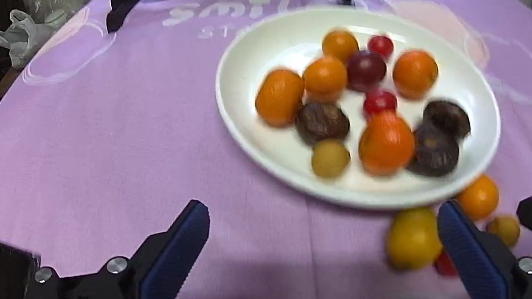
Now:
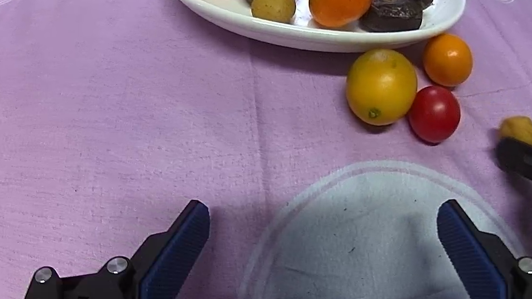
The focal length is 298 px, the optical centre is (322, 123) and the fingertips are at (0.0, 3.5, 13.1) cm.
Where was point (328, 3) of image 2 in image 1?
[376, 160]
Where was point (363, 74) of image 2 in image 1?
[402, 232]
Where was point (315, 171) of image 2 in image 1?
out of view
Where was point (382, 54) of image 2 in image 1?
[419, 216]
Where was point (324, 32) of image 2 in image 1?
[372, 196]
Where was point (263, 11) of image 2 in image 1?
[320, 169]
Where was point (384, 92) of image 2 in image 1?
[418, 247]
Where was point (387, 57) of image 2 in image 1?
[423, 219]
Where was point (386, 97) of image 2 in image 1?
[419, 253]
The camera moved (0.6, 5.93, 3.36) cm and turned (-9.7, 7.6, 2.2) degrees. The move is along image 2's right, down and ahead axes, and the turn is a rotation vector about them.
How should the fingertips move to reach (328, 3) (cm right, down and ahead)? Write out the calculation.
Same point in image 1: (376, 160)
Lens distortion: small
With the camera's turn undone = (376, 160) rotated by (9.7, -7.6, -2.2) degrees = (336, 108)
Parallax in y = 108 - 3 = 105 px
Pixels from centre = 108 - 123 = -15 px
Depth = (focal length × move down - pixels from centre × move ahead) / parallax = (298 × 5.93 - (-15) × 3.36) / 105 = (1767.14 - (-50.4)) / 105 = 1817.54 / 105 = 17.3 cm
Right of the camera ≈ 0.3 cm
Down from the camera ≈ -7.4 cm
From the fingertips = (right, down, depth) - fingertips = (0.3, -7.4, 17.3) - (0.0, 3.5, 13.1) = (0.3, -10.9, 4.2) cm
Would closing now pinch that exact spot? no
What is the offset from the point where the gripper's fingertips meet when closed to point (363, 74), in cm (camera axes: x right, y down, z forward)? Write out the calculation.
Same point in image 1: (402, 232)
Lens distortion: too large to triangulate
Depth ≈ 14.2 cm
Right of the camera = (x - centre x) × depth / focal length = (363 - 322) × 14.2 / 298 = 2.0 cm
Down from the camera = (y - centre y) × depth / focal length = (74 - 123) × 14.2 / 298 = -2.3 cm
From the fingertips = (right, down, depth) - fingertips = (2.0, -2.3, 14.2) - (0.0, 3.5, 13.1) = (2.0, -5.8, 1.1) cm
Would closing now pinch that exact spot? no
